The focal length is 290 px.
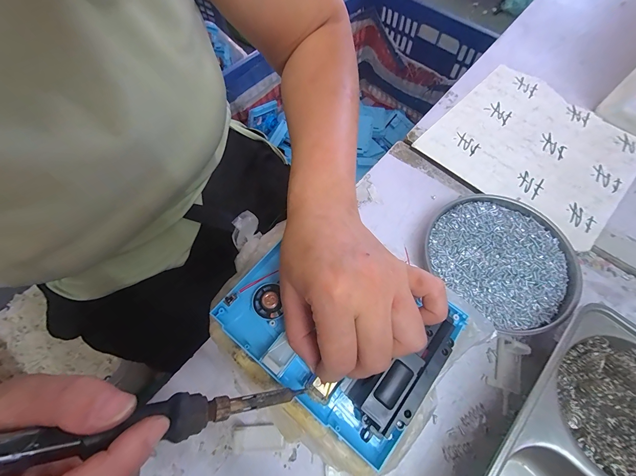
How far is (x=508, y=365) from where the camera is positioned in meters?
0.249

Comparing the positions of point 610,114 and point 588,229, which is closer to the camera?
point 588,229

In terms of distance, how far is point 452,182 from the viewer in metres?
0.338

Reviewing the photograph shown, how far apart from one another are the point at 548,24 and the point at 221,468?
751mm

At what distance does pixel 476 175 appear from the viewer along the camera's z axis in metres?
0.326

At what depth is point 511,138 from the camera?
1.167ft

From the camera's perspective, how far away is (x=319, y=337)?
0.168 meters

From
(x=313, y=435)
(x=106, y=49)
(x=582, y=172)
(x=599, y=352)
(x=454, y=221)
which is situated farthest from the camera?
(x=582, y=172)

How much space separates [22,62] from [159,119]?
71 mm

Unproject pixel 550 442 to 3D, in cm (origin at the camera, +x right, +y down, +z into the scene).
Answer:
(15.9, 14.0, 19.6)

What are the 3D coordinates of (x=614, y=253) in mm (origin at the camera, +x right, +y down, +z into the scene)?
(303, 15, 293)

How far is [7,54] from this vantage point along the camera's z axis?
138 mm

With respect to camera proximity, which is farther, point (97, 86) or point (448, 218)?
point (448, 218)

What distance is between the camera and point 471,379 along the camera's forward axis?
0.818 feet

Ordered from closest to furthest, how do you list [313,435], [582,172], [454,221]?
[313,435] < [454,221] < [582,172]

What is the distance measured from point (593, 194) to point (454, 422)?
294 mm

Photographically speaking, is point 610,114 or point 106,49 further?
point 610,114

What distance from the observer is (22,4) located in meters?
0.135

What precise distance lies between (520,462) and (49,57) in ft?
1.296

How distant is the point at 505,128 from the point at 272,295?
360 millimetres

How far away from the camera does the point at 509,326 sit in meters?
0.248

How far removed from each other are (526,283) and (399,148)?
0.665 ft

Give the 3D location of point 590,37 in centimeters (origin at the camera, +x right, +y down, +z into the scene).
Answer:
(43.7, -32.2, 45.8)
